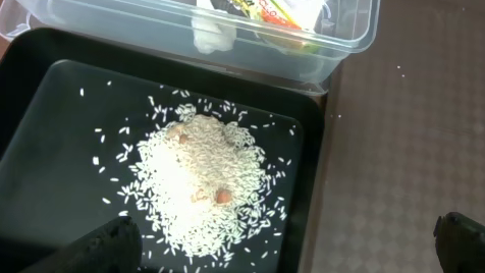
the black tray at column 33, row 187 depth (from camera):
27.3 cm
left or right the black tray at column 33, row 187:
left
